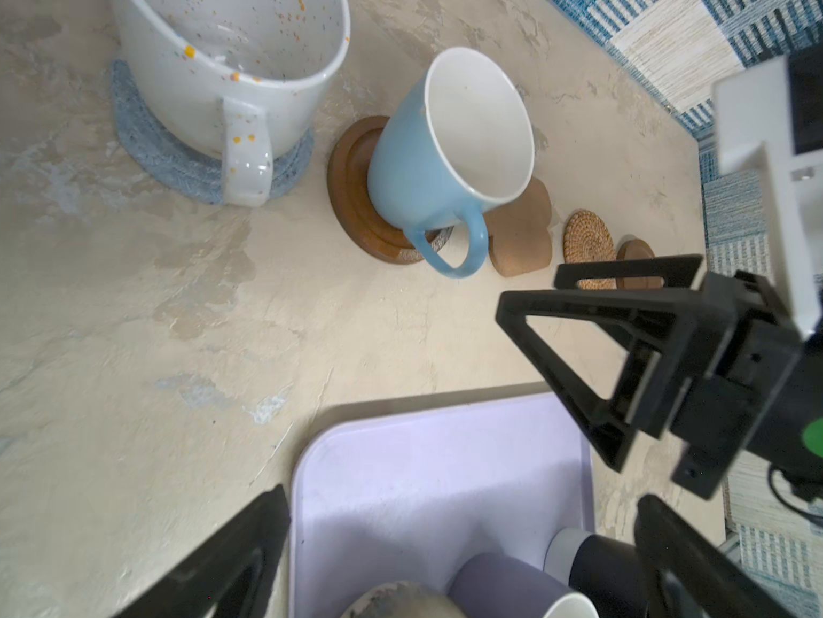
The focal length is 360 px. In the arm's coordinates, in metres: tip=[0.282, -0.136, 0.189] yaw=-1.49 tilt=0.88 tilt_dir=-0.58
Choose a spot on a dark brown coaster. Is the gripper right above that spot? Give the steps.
Dark brown coaster: at (374, 234)
Spot straight below the gripper: (293, 438)
Gap right in the picture ≈ 0.041 m
Gap up in the picture ≈ 0.135 m
Picture right, in the arm's axes = (cos(yaw), sin(yaw)) = (cos(-1.49), sin(-1.49)) = (0.081, -0.997)
Picture up, in the arm's axes = (-sin(yaw), cos(yaw)) = (0.997, 0.081)
Move = gap right × picture right + gap up × picture up = 0.041 × (0.081, -0.997) + 0.135 × (0.997, 0.081) = (0.138, -0.030) m
Goal = tip + move = (0.282, -0.136) + (0.138, -0.030) = (0.420, -0.166) m
Distance to move = √(0.138² + (-0.030)²) = 0.141 m
Lined up (within 0.02 m)? 0.141 ≥ 0.02, so no
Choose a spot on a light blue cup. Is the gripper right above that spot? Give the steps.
Light blue cup: at (442, 181)
Spot straight below the gripper: (293, 438)
Gap right in the picture ≈ 0.040 m
Gap up in the picture ≈ 0.134 m
Picture right, in the arm's axes = (cos(yaw), sin(yaw)) = (cos(-1.49), sin(-1.49)) = (0.081, -0.997)
Picture up, in the arm's axes = (-sin(yaw), cos(yaw)) = (0.997, 0.081)
Move = gap right × picture right + gap up × picture up = 0.040 × (0.081, -0.997) + 0.134 × (0.997, 0.081) = (0.137, -0.029) m
Goal = tip + move = (0.282, -0.136) + (0.137, -0.029) = (0.419, -0.165) m
Distance to move = √(0.137² + (-0.029)²) = 0.140 m
Lined up (within 0.02 m)? 0.140 ≥ 0.02, so no
